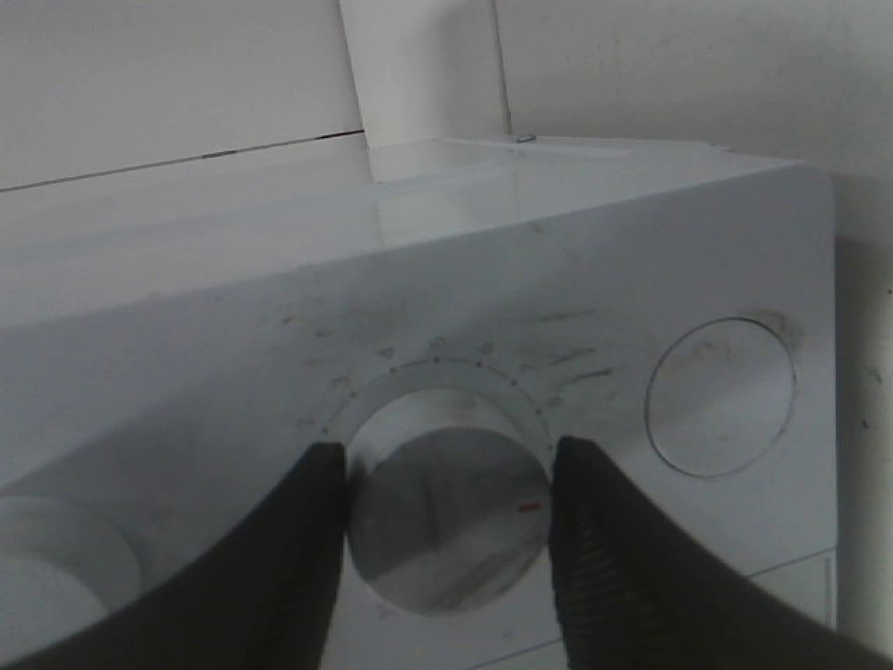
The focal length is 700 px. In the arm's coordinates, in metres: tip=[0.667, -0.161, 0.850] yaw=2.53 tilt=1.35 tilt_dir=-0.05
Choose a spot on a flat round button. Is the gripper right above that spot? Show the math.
Flat round button: pixel (719, 398)
Spot straight below the gripper: (446, 489)
Error right in the picture ≈ -0.011 m (measured in the arm's xy plane; from this camera angle, the point appears right of the landing spot)
Error up in the picture ≈ -0.014 m (measured in the arm's xy plane; from this camera angle, the point appears above the landing spot)
Picture right, in the arm's axes = (cos(yaw), sin(yaw)) = (cos(2.53), sin(2.53)) = (-0.819, 0.574)
Picture up, in the arm's axes = (-sin(yaw), cos(yaw)) = (-0.574, -0.819)
Move = error right * picture right + error up * picture up = -0.011 * (-0.819, 0.574) + (-0.014) * (-0.574, -0.819) = (0.017, 0.005) m
New position = tip + move = (0.667, -0.161) + (0.017, 0.005) = (0.684, -0.156) m
Distance to move = sqrt(0.017^2 + 0.005^2) = 0.018 m
Lined up (within 0.02 m)? 0.018 < 0.02, so yes
